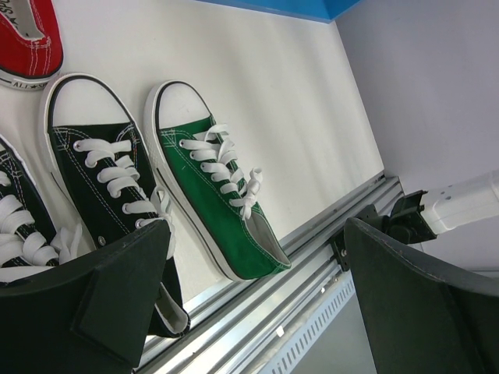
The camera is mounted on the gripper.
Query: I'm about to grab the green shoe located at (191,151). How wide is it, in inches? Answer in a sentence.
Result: Width-wise, the green shoe located at (191,151) comes in at 3.1 inches.
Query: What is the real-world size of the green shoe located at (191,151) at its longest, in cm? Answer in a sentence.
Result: The longest visible dimension of the green shoe located at (191,151) is 25.0 centimeters.
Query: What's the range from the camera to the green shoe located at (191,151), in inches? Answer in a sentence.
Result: The depth of the green shoe located at (191,151) is 13.1 inches.
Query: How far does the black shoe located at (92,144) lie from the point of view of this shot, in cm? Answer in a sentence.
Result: The camera is separated from the black shoe located at (92,144) by 25.2 centimeters.
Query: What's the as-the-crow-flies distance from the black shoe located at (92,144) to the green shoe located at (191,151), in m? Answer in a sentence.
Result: In the real scene, the black shoe located at (92,144) and the green shoe located at (191,151) are separated by 0.105 meters, point to point.
